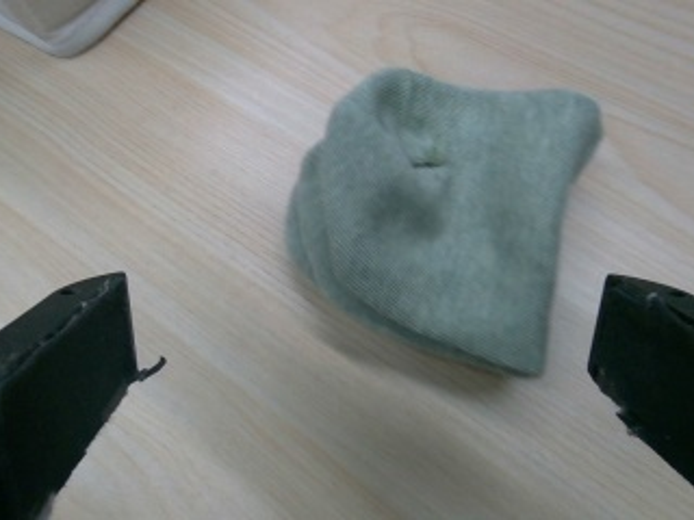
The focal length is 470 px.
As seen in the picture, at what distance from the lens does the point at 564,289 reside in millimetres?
154

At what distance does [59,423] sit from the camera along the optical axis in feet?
0.21

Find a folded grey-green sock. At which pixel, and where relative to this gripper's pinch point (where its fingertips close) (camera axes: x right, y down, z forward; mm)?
(447,237), offset (26, -13, 24)

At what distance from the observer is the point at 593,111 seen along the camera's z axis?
139 millimetres

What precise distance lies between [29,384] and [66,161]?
5.62 inches

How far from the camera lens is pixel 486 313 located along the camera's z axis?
12.8 centimetres

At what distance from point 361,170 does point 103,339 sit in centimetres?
7.7

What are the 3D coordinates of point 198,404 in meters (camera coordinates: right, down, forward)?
(-0.046, 0.044, 0.142)

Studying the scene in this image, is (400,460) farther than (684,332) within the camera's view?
Yes

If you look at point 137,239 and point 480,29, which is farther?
point 480,29

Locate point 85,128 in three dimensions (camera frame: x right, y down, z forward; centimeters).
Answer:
(-10.2, -5.1, 17.8)

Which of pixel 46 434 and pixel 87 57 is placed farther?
pixel 87 57

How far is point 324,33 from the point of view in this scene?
19.2 cm

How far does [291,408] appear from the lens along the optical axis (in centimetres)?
14.2

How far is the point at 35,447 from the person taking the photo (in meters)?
0.06

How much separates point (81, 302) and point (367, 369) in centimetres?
9.2

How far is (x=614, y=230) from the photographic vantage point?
0.16 meters

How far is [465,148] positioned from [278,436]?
0.337 ft
